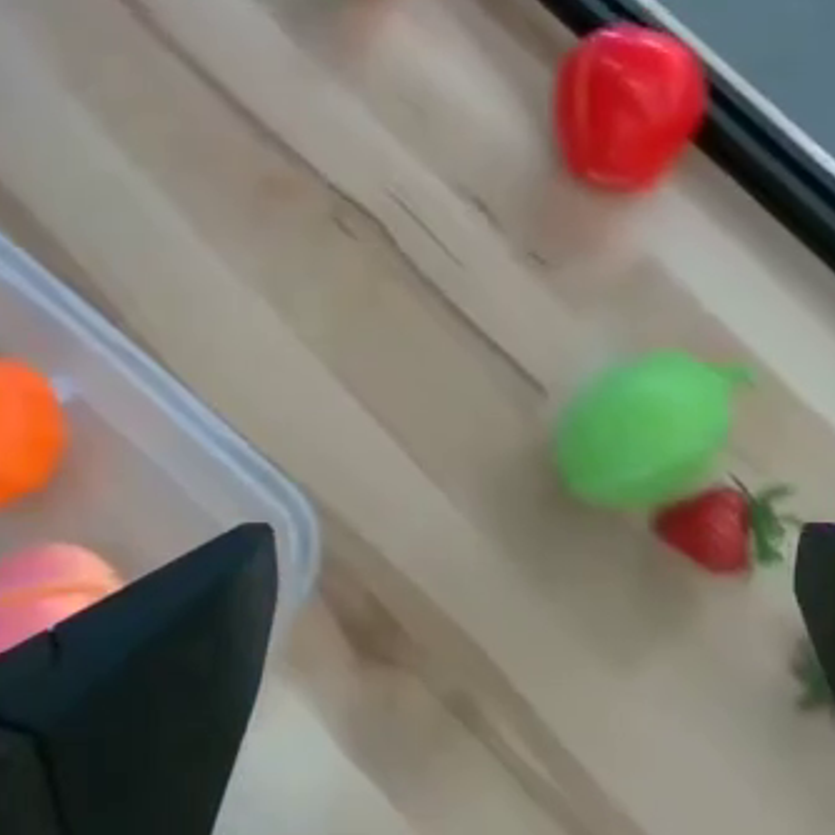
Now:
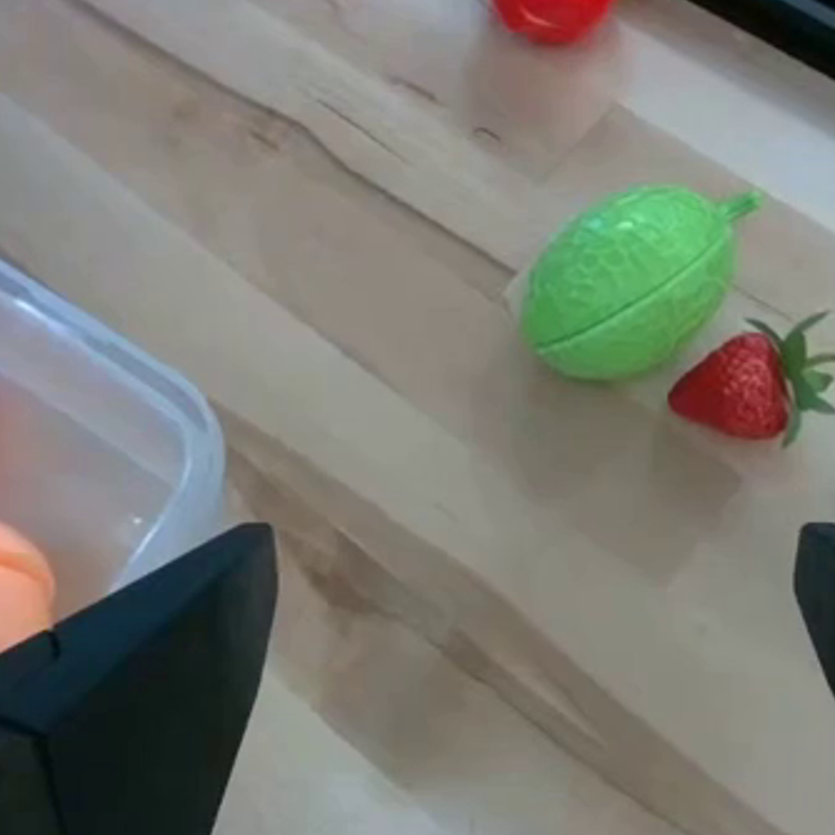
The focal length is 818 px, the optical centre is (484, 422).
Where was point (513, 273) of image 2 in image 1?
[544, 393]
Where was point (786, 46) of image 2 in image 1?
[793, 231]
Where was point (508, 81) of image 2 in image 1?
[561, 215]
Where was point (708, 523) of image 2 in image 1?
[669, 629]
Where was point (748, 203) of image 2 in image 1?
[744, 374]
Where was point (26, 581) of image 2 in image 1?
hidden
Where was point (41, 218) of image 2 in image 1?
[133, 264]
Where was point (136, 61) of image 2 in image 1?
[233, 128]
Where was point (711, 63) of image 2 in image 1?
[731, 233]
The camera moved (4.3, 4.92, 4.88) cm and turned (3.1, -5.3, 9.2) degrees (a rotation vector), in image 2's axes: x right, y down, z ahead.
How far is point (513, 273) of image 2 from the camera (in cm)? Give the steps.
Match in image 1: (544, 393)
Lens distortion: small
Corrected for the turn = (544, 393) rotated by (-3.1, 5.3, -9.2) degrees = (619, 422)
Shift in y = 422 - 273 = 149 px
Pixels from centre = 422 - 422 = 0 px
Depth = (focal length * move down - pixels from centre * move ahead) / shift = (818 * 4.92 - 0 * 4.88) / 149 = (4024.56 - 0) / 149 = 4024.56 / 149 = 27.0 cm
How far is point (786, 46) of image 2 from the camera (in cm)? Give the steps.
Match in image 1: (793, 231)
Lens distortion: small
Corrected for the turn = (793, 231) rotated by (-3.1, 5.3, -9.2) degrees = (845, 217)
Shift in y = 217 - 46 = 171 px
Pixels from centre = 217 - 422 = -205 px
Depth = (focal length * move down - pixels from centre * move ahead) / shift = (818 * 4.92 - (-205) * 4.88) / 171 = (4024.56 - (-1000.4)) / 171 = 5024.96 / 171 = 29.4 cm
